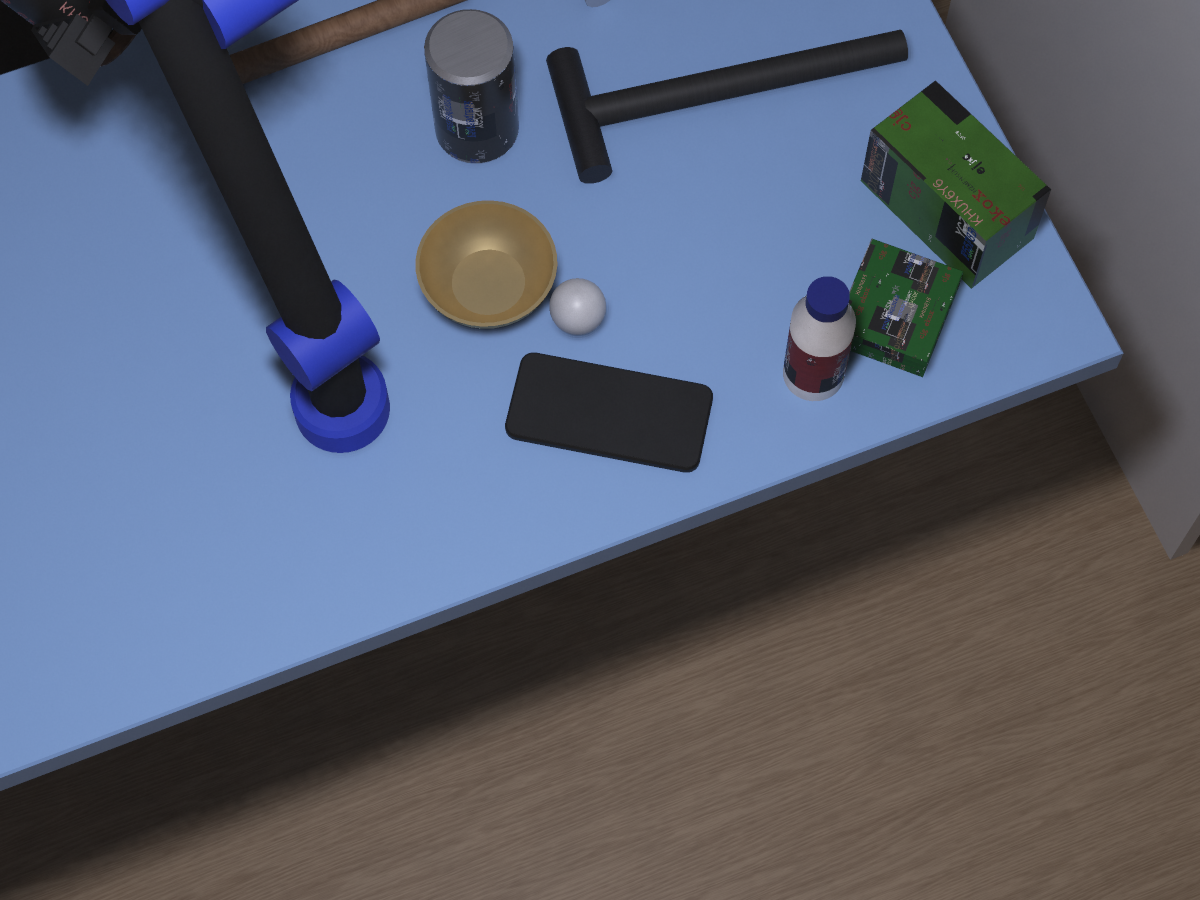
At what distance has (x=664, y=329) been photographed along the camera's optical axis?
1748 mm

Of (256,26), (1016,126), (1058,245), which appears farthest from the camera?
(1016,126)

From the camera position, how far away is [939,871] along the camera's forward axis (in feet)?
7.210

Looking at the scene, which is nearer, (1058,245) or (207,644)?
(207,644)

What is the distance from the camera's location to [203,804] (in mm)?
2227

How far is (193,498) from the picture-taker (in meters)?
1.695

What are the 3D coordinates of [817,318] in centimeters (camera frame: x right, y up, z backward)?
(15.3, 9.2, -161.8)

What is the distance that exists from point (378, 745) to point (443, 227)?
26.87 inches

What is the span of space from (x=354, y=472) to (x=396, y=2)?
39.6 centimetres

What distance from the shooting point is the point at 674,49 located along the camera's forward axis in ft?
6.056

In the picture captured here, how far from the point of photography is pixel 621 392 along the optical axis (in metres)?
1.718

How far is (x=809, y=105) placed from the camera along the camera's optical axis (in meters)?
1.825

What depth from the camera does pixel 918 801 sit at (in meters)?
2.224

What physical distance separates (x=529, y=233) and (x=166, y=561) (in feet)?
1.206

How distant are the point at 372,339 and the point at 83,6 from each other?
0.301 m

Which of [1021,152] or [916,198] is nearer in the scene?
[916,198]

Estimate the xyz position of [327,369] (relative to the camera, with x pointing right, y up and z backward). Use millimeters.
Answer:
(-187, 55, -1586)
